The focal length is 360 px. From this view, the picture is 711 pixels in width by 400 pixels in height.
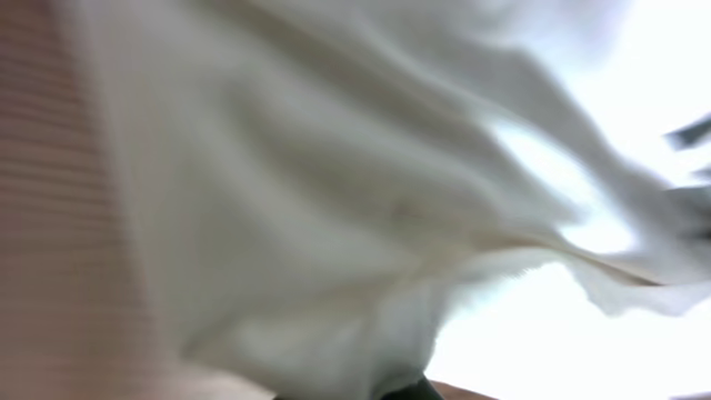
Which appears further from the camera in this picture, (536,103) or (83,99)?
(536,103)

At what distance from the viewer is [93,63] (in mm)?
75

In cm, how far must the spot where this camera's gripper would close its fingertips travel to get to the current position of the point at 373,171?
4.3

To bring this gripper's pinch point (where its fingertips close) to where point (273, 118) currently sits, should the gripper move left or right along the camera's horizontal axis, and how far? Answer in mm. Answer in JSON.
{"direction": "left", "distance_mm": 20}

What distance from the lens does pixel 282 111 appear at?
9.0 centimetres

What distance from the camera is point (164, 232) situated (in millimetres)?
102

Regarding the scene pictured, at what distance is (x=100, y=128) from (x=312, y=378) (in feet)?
0.241

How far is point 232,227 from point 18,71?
57 millimetres

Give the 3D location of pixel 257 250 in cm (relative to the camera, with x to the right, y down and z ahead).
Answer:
(-3.0, 1.5, 10.8)

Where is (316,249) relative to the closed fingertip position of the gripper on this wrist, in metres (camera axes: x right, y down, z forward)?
(-0.012, -0.019, 0.016)

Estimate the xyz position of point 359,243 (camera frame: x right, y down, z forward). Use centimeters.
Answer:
(0.0, 1.4, 11.4)

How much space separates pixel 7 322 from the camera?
0.111 metres

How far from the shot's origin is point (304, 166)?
0.099 meters

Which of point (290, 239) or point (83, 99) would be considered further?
point (290, 239)

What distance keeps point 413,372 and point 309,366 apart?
0.018 metres

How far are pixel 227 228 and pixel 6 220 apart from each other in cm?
5.4

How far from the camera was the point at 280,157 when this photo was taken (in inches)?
3.81

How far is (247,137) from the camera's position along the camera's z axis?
9.2 centimetres

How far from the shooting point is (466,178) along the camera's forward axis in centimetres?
10.9

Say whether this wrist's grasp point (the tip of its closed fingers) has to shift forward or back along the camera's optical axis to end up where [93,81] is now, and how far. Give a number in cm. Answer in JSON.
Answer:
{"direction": "back", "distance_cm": 1.8}

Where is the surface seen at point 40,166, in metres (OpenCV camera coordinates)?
(-0.076, -0.008, 0.085)

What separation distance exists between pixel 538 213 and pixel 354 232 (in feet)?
0.199

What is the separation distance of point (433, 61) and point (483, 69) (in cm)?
1.4

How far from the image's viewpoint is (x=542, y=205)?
0.385 feet
